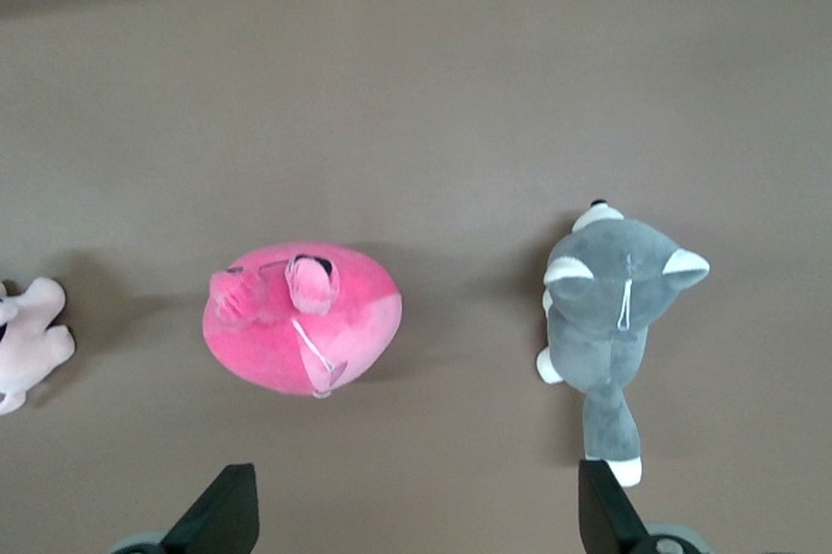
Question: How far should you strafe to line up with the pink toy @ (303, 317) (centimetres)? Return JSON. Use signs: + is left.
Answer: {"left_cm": 11.6}

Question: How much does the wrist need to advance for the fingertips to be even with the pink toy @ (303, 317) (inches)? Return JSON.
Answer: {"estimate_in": 12.0}

